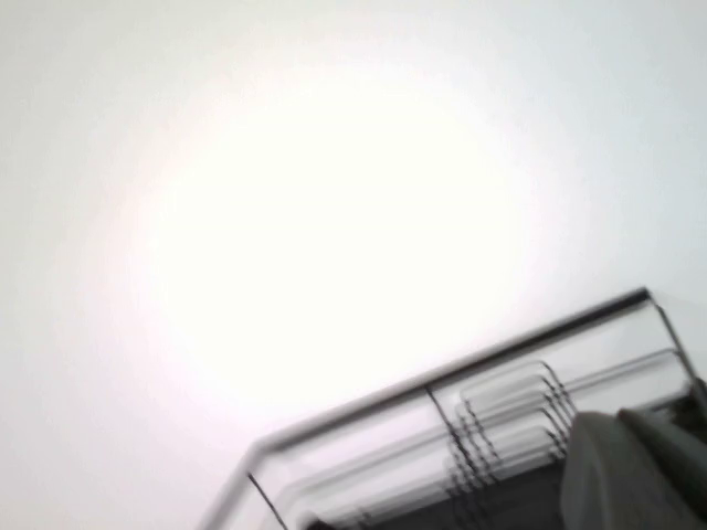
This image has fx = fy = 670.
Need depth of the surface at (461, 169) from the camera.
~59.9 cm.
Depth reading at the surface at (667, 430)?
~10.5 cm.
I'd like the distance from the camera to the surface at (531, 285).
~61.6 cm.
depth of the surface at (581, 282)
~60.9 cm.
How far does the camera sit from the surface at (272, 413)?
~68.6 cm.
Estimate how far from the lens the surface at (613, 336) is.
~61.8 cm.
